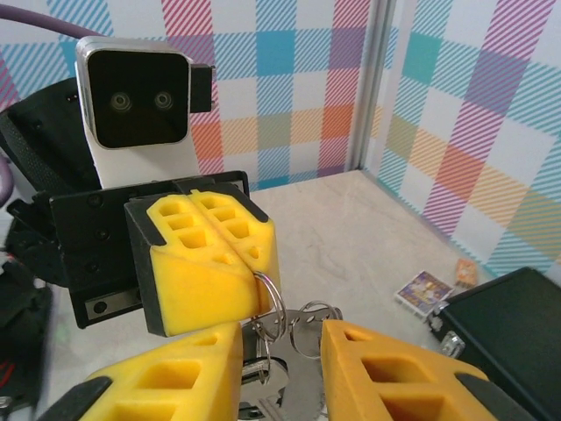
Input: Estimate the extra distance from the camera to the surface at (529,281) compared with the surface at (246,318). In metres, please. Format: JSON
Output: {"answer_m": 0.410}
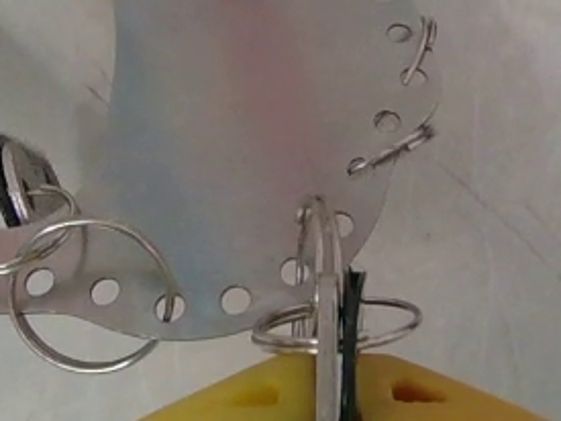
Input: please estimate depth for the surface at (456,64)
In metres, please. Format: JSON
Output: {"answer_m": 0.191}
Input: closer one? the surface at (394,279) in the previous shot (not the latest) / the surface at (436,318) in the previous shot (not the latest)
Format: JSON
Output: {"answer": "surface at (436,318) in the previous shot (not the latest)"}
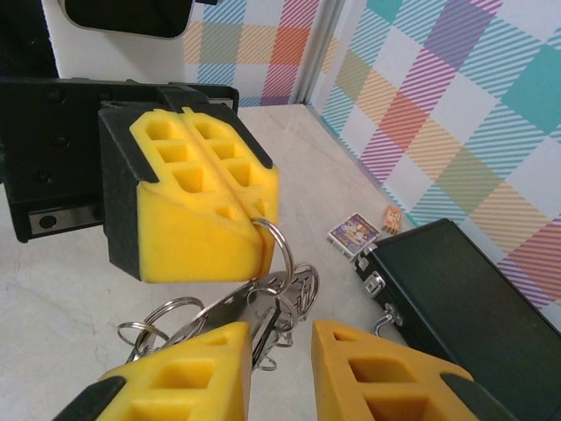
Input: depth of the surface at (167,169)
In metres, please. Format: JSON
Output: {"answer_m": 0.101}
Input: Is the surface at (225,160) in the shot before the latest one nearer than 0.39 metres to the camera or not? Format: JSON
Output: {"answer": true}
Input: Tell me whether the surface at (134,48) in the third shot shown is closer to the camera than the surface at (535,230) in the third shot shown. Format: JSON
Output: {"answer": true}
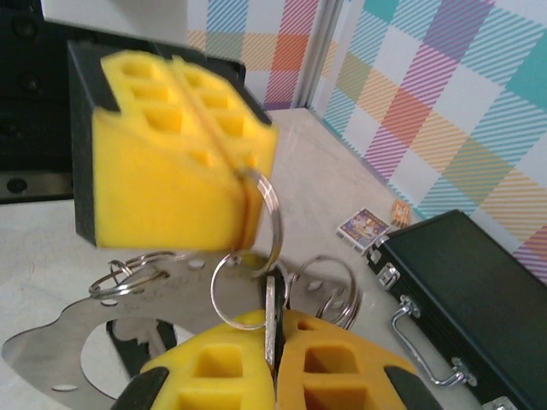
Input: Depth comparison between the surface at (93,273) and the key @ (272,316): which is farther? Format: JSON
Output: {"answer": "surface at (93,273)"}
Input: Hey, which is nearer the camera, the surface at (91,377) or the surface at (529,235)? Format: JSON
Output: {"answer": "surface at (91,377)"}
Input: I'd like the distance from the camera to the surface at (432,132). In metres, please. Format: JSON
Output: {"answer_m": 0.630}
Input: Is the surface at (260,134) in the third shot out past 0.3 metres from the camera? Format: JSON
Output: {"answer": true}
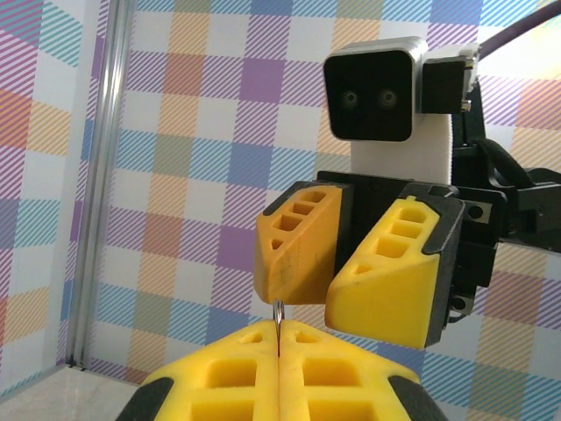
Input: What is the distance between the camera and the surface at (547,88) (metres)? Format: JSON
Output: {"answer_m": 0.608}
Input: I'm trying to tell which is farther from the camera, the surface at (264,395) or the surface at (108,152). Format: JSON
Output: {"answer": "surface at (108,152)"}
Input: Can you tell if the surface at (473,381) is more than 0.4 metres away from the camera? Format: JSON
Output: {"answer": true}
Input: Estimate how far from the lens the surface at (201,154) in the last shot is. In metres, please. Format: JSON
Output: {"answer_m": 0.736}
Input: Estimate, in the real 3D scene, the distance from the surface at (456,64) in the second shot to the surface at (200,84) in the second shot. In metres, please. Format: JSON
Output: {"answer_m": 0.063}
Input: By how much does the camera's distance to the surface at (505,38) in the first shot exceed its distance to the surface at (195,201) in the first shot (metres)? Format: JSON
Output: {"answer_m": 0.397}
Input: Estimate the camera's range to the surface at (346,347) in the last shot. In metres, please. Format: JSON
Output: {"answer_m": 0.075}
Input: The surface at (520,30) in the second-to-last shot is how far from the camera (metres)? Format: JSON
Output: {"answer_m": 0.482}
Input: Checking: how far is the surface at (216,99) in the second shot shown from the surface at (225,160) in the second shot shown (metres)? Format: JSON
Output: {"answer_m": 0.014}
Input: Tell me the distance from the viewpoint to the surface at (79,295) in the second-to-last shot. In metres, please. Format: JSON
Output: {"answer_m": 0.408}
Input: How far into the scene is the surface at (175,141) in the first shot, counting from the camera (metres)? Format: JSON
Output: {"answer_m": 0.167}
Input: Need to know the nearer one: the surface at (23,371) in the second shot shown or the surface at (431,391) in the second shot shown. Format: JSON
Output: {"answer": "surface at (431,391) in the second shot shown"}
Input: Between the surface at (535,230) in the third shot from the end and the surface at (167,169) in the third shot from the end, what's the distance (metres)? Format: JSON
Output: {"answer_m": 0.594}
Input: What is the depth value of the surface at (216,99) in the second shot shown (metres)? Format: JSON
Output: {"answer_m": 0.172}
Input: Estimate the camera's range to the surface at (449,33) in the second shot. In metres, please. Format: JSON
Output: {"answer_m": 0.192}
